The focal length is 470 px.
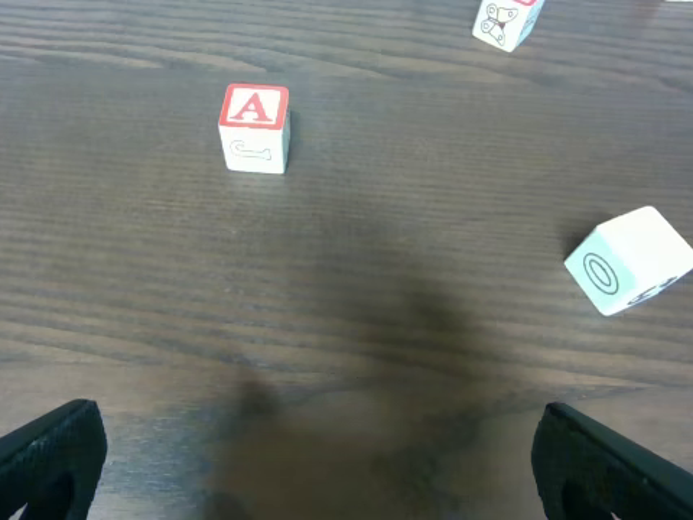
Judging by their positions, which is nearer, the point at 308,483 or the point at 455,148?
the point at 308,483

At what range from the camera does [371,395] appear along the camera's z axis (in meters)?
0.18

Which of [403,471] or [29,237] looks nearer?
[403,471]

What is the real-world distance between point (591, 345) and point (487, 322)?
0.04 meters

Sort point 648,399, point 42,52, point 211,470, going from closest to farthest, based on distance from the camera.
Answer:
point 211,470 → point 648,399 → point 42,52

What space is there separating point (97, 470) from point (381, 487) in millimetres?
107

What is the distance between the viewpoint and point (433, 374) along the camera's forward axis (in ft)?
0.63

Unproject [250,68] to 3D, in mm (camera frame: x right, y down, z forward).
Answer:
(-58, -115, 277)

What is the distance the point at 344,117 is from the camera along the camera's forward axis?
261 millimetres

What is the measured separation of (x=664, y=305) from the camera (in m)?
0.22

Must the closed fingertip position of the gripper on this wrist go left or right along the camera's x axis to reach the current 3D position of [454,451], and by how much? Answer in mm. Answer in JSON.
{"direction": "right", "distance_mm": 47}

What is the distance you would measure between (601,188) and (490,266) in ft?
0.27

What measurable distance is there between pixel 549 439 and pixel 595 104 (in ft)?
0.82

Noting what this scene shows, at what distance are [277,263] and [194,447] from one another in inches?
3.28

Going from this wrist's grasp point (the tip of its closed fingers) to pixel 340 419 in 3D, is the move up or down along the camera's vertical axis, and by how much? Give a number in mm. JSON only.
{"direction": "down", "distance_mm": 27}

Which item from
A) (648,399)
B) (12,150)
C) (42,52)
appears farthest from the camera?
(42,52)

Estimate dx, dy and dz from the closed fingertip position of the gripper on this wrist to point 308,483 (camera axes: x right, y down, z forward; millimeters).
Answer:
(-7, 46, 72)

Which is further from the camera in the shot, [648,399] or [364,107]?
[364,107]

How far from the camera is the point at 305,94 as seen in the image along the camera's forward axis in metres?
0.27

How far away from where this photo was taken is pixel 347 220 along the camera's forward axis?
0.23 m

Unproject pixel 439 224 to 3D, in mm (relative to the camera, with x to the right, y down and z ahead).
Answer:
(44, -17, 229)

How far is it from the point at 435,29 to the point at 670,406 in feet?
0.81

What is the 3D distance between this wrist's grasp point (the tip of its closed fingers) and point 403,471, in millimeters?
93

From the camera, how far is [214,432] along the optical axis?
17.3 cm

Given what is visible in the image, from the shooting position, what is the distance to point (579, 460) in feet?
0.27

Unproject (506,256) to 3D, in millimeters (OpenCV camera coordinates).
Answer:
(74, -2, 223)

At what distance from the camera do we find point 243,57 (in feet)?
0.92
